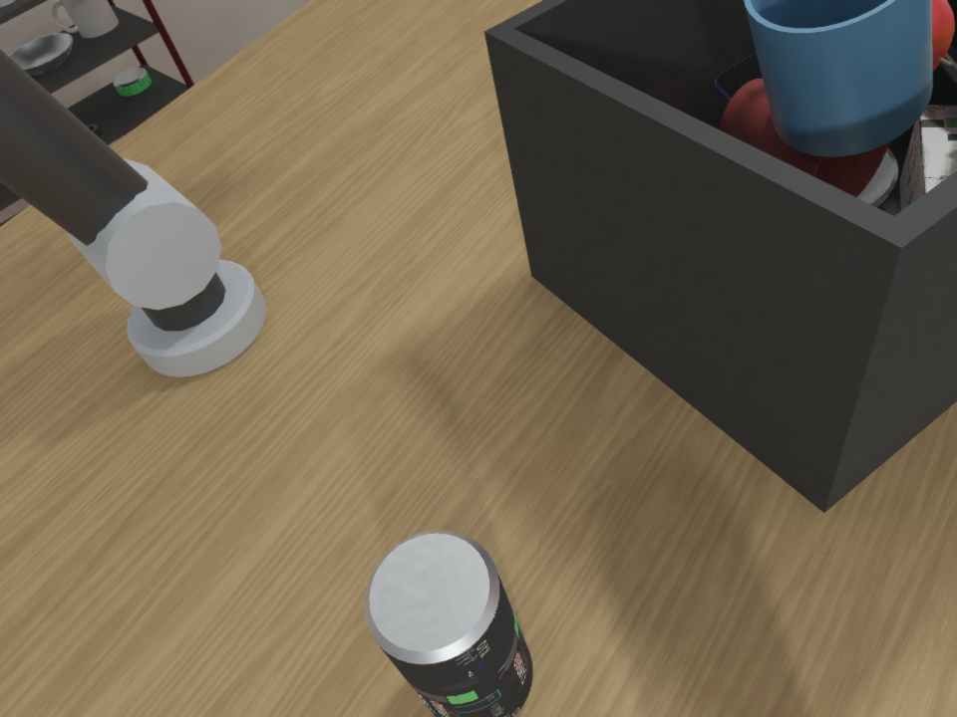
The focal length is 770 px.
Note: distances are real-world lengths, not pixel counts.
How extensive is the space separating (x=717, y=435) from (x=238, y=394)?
37.8 cm

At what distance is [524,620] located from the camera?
0.470m

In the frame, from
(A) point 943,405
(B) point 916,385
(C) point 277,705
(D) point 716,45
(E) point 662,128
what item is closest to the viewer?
(E) point 662,128

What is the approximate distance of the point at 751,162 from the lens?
365mm

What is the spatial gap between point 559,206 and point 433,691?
0.328 meters

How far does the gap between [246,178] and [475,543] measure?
1.988 ft

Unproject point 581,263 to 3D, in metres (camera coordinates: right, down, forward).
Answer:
(0.076, -0.070, 0.568)

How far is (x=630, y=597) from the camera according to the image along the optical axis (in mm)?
467

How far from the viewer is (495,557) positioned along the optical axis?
50.1 cm

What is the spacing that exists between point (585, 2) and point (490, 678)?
42.1 cm

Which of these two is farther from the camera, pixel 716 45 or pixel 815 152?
pixel 716 45

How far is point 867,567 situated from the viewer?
1.482 ft

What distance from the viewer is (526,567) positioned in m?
0.493

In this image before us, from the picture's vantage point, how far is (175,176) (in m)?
0.878

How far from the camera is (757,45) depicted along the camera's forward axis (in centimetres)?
42.6

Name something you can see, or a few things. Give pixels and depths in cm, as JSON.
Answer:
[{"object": "can", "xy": [450, 625], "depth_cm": 35.0}]

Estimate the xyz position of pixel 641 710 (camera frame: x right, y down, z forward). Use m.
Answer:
(0.090, 0.194, 0.426)

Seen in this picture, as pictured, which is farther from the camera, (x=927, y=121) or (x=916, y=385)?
(x=927, y=121)
